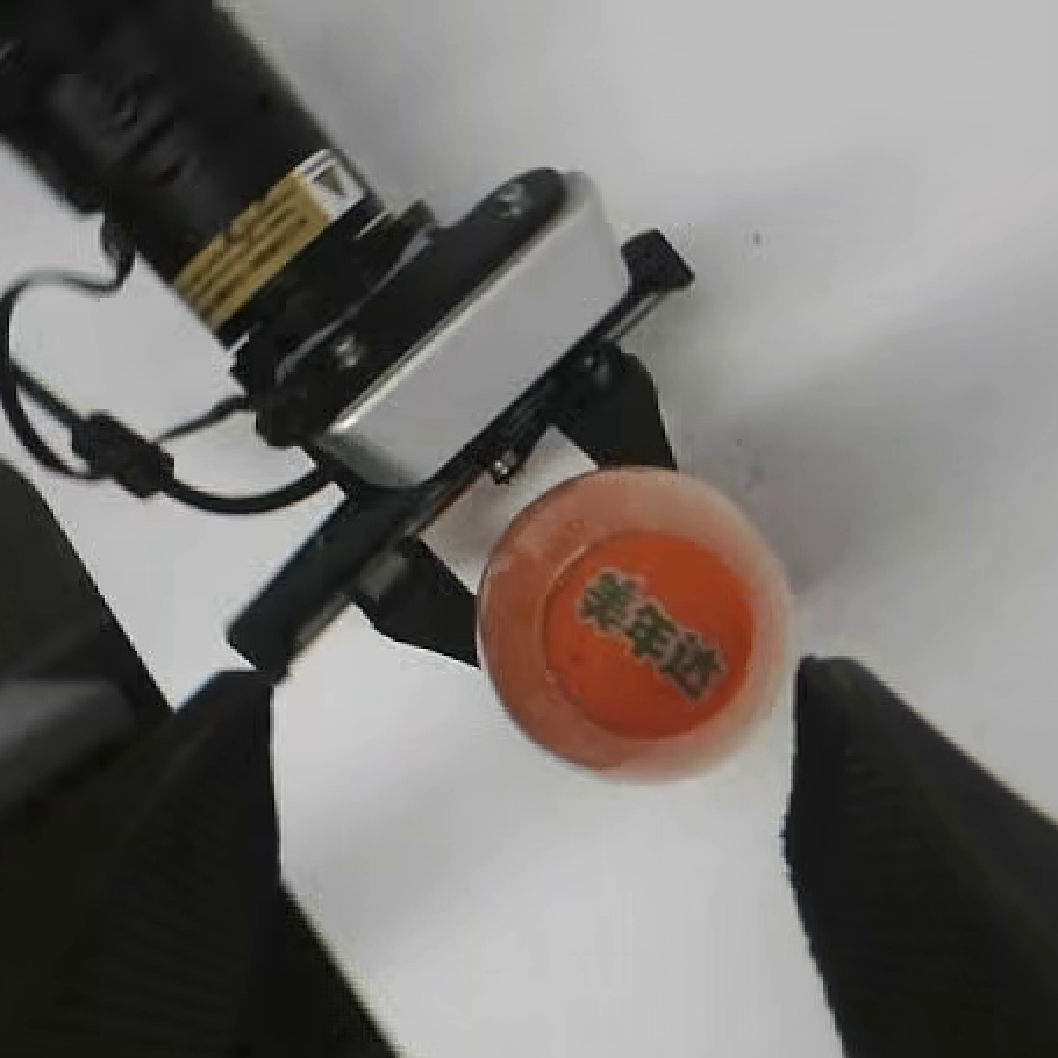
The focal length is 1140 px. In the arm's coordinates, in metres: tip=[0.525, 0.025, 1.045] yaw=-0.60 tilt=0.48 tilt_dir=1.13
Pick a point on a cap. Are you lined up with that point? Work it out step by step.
Cap: pixel (640, 615)
Where the gripper would land: (559, 706)
Offset right in the image ≈ 0.012 m
Offset up in the image ≈ 0.013 m
Image right, in the arm's axes = (cos(yaw), sin(yaw)) = (cos(-0.60), sin(-0.60)) = (0.825, -0.565)
Image up, in the arm's axes = (-sin(yaw), cos(yaw)) = (0.565, 0.825)
Move = offset right · image right + offset up · image up = 0.012 · (0.825, -0.565) + 0.013 · (0.565, 0.825) = (0.017, 0.004) m
Goal = tip + move = (0.525, 0.025) + (0.017, 0.004) = (0.542, 0.029) m
Length of the move = √(0.017² + 0.004²) = 0.017 m
Lined up (within 0.02 m)? 0.017 < 0.02, so yes
